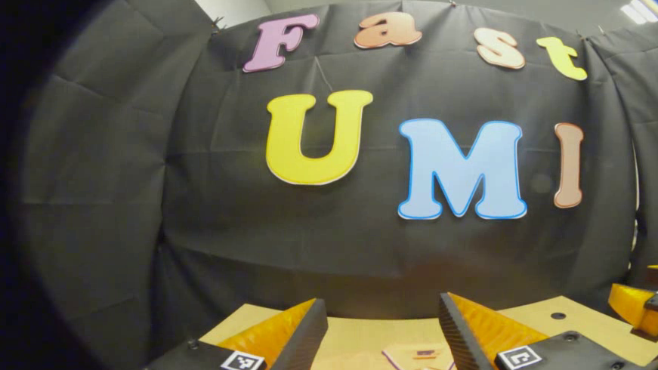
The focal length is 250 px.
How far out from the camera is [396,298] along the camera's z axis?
64.4 cm

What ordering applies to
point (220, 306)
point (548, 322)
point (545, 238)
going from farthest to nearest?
point (220, 306)
point (545, 238)
point (548, 322)

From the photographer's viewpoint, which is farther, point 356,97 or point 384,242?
point 356,97

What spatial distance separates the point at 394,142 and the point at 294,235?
448 millimetres

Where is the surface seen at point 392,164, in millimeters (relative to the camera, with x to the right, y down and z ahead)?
(188, -69, 701)

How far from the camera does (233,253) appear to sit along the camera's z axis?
763mm

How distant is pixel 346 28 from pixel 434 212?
0.98 meters

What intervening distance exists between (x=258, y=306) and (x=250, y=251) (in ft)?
0.75

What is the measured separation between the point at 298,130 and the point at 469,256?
718 mm

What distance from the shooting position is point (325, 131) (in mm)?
794

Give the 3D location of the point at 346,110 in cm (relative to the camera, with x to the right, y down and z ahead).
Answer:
(5.0, -28.2, 77.4)

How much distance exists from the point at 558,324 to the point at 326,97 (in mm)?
1170

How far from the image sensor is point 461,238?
618mm

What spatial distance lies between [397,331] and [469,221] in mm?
434

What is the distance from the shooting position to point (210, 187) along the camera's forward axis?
32.66 inches

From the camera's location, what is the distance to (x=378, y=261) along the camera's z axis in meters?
0.67

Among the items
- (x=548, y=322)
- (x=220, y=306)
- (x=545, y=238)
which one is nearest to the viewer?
(x=548, y=322)

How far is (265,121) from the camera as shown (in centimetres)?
84.1

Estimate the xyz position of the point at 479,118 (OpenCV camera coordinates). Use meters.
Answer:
(0.489, -0.266, 0.667)

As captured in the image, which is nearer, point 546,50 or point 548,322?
point 548,322

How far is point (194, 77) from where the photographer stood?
3.464 ft

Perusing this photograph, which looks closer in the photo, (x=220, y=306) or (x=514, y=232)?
(x=514, y=232)

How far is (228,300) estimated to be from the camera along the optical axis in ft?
2.49
